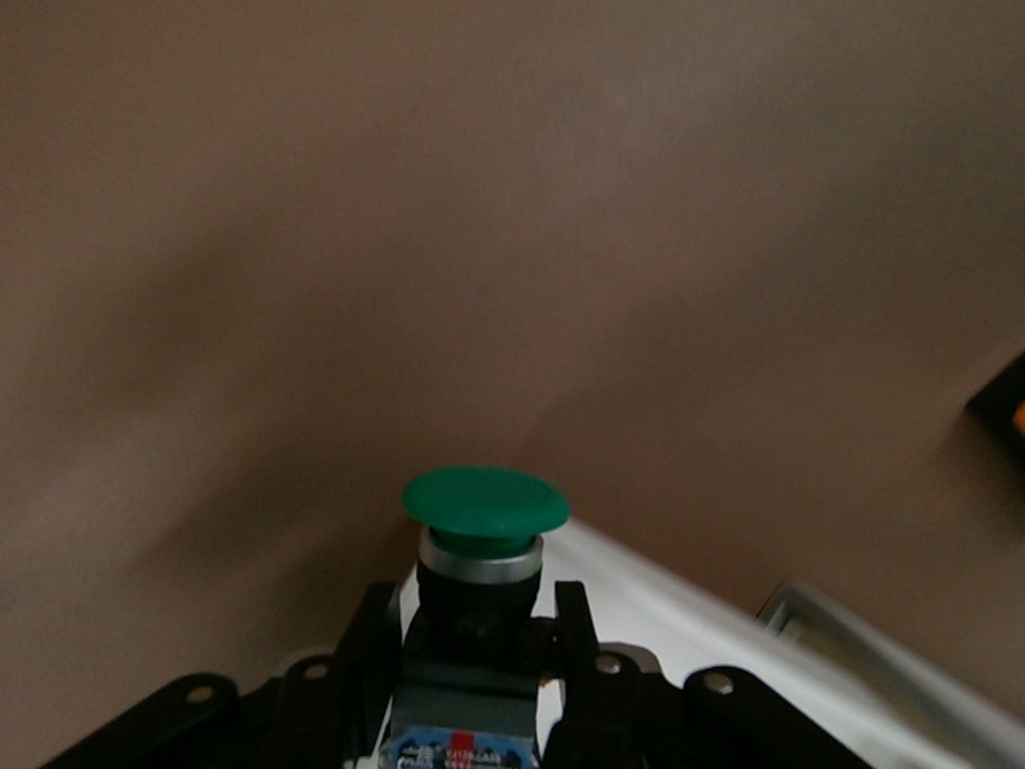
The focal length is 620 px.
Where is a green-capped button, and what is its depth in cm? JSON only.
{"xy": [486, 511], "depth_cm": 14.3}
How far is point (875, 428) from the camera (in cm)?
33.4
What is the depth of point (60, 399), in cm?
30.4
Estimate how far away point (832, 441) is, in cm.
33.4
